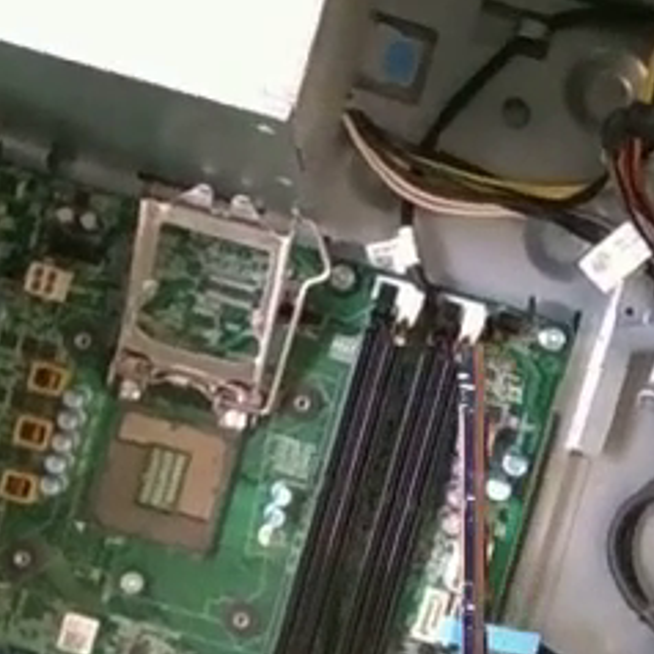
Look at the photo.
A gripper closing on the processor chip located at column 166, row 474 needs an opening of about 1.6in.
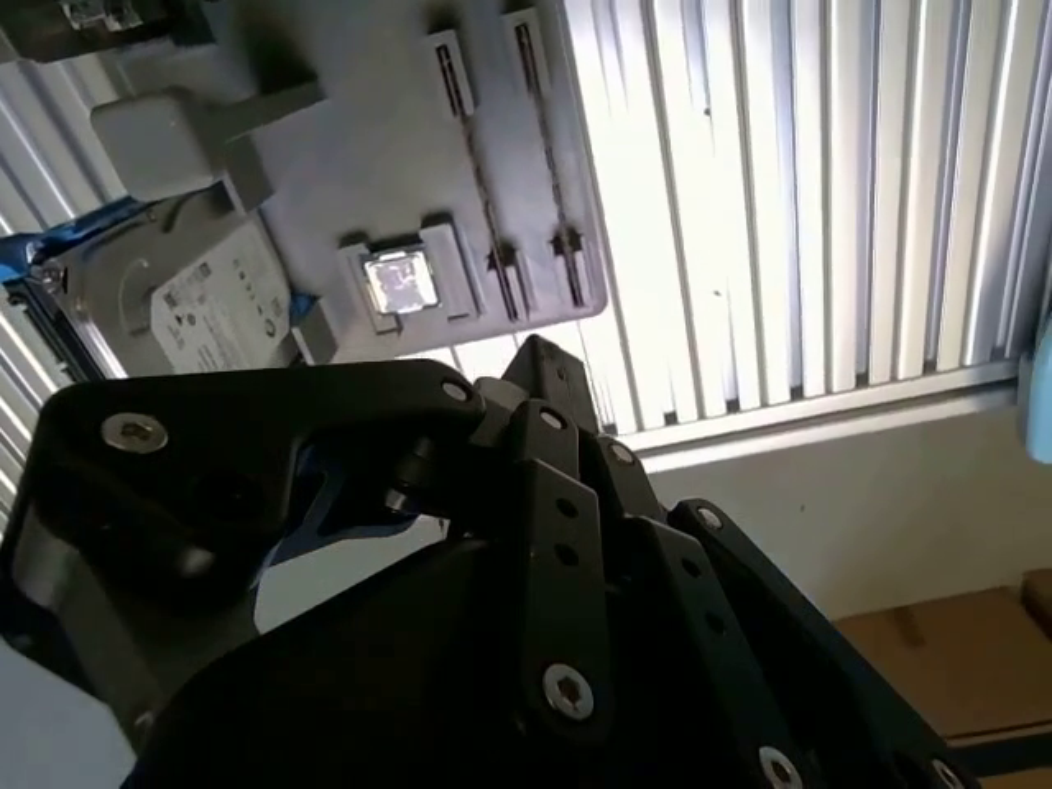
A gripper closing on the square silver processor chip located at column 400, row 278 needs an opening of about 1.4in.
